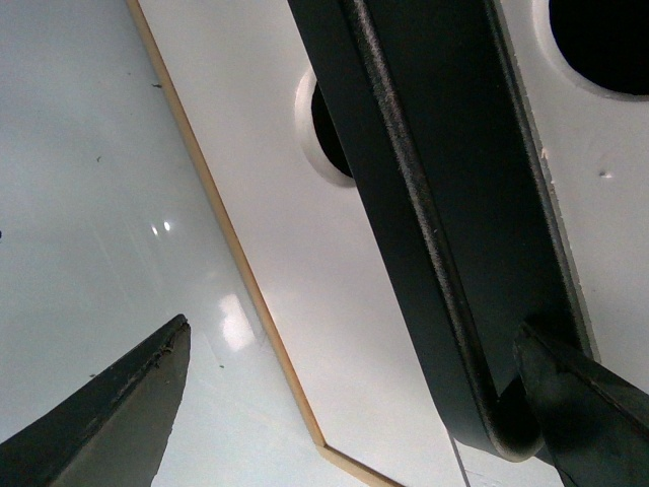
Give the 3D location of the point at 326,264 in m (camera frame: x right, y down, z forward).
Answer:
(0.000, 0.006, 0.153)

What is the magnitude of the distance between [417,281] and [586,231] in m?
0.04

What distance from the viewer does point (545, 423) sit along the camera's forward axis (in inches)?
3.54

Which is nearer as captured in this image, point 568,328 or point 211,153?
point 568,328

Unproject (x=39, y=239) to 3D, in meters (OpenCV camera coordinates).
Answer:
(-0.120, -0.004, 0.169)

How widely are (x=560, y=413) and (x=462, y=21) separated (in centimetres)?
8.3

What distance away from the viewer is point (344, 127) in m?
0.08

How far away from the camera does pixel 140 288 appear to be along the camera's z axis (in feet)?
0.63

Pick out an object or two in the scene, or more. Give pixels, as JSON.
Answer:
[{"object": "handle", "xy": [446, 203]}]

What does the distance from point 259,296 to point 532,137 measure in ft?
0.53

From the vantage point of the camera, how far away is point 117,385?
0.242 ft

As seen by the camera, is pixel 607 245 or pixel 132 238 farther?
pixel 132 238

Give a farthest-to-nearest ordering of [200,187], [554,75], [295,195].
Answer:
[200,187], [295,195], [554,75]

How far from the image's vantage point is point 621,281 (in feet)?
0.27

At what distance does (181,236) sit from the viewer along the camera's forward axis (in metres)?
0.20

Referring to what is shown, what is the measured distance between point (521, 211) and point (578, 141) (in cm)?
1.7

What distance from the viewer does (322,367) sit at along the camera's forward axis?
19.1 centimetres

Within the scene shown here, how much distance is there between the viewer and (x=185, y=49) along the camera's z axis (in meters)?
0.17
